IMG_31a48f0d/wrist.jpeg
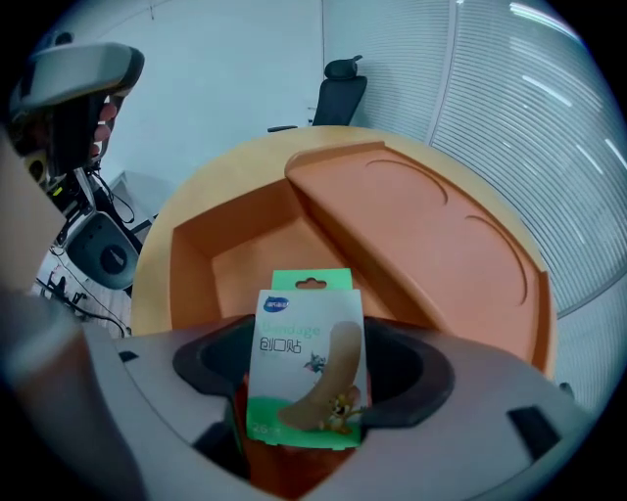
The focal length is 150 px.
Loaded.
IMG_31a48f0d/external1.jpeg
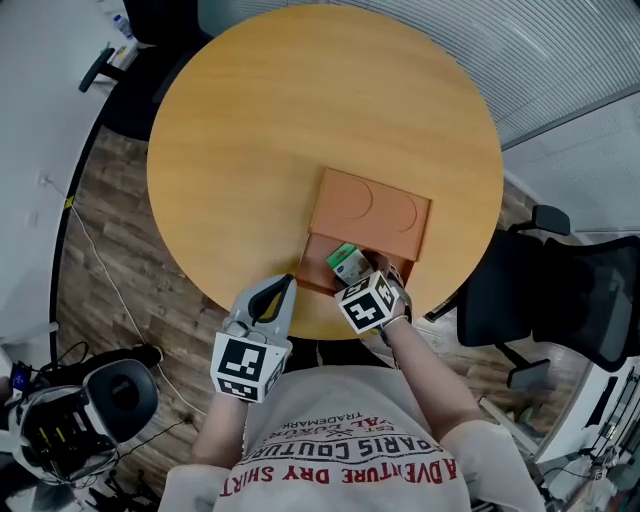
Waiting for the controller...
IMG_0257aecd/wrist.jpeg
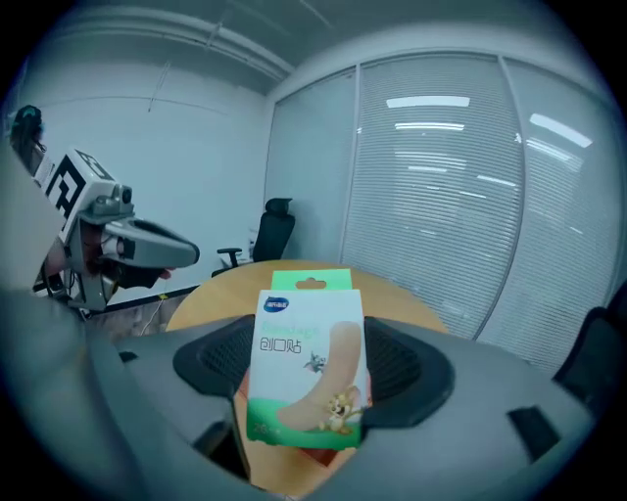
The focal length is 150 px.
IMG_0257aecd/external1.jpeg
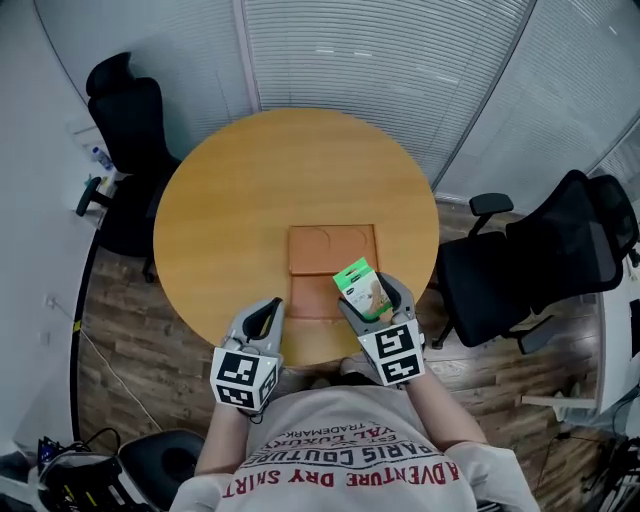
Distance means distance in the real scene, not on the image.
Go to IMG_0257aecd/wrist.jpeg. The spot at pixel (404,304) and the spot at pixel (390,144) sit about 0.941 m from each other.
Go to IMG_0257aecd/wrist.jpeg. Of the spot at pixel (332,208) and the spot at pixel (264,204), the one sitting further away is the spot at pixel (264,204).
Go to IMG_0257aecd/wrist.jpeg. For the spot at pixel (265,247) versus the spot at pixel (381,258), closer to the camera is the spot at pixel (381,258).
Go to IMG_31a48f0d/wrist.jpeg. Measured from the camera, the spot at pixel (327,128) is 0.520 m away.
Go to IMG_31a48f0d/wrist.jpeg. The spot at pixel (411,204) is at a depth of 0.104 m.
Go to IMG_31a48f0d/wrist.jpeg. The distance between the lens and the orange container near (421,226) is 0.091 m.
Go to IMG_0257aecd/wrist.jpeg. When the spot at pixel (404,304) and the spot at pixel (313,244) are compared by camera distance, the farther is the spot at pixel (313,244).
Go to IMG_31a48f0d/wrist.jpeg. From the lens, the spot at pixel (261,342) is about 0.069 m away.
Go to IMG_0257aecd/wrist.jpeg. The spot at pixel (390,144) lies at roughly 0.775 m from the camera.
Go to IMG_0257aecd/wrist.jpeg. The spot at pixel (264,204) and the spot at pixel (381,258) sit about 1.508 m from each other.
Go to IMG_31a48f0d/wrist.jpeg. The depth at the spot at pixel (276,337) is 0.070 m.
